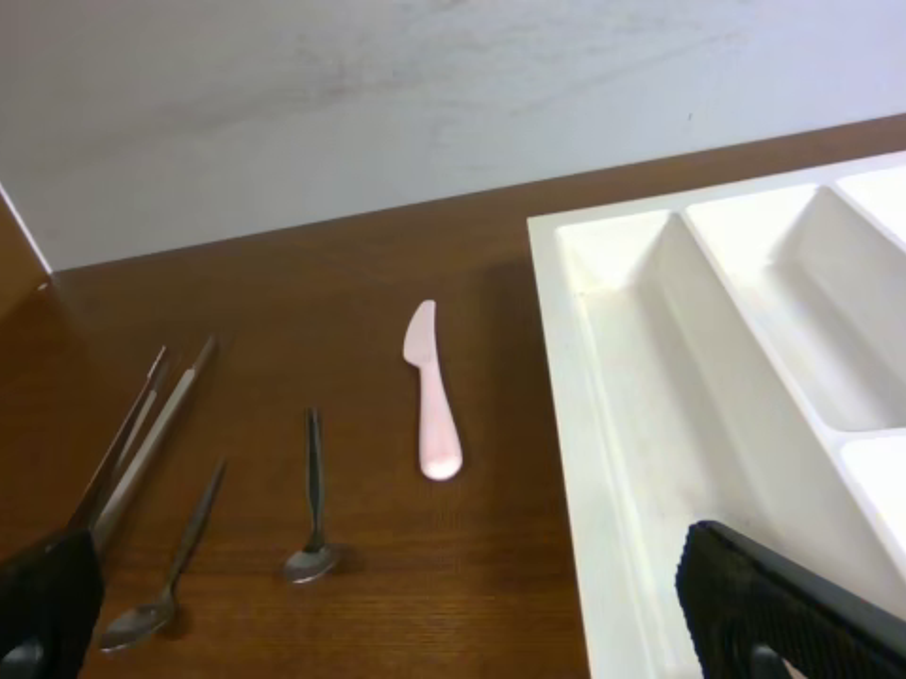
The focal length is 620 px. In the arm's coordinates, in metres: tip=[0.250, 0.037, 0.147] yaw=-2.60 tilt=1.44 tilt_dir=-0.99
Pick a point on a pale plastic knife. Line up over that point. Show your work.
Pale plastic knife: pixel (435, 397)
Spot straight below the gripper: below the picture
Offset right in the picture ~ -0.012 m
Offset up in the picture ~ 0.216 m
Picture right, in the arm's axes = (cos(yaw), sin(yaw)) = (cos(-2.60), sin(-2.60)) = (-0.857, -0.516)
Picture up, in the arm's axes = (-sin(yaw), cos(yaw)) = (0.516, -0.857)
Move = offset right * picture right + offset up * picture up = -0.012 * (-0.857, -0.516) + 0.216 * (0.516, -0.857) = (0.122, -0.179) m
New position = tip + move = (0.250, 0.037) + (0.122, -0.179) = (0.372, -0.142) m
Length of the move = sqrt(0.122**2 + (-0.179)**2) = 0.217 m
Lined up before the move (within 0.02 m)? 0.217 >= 0.02, so no
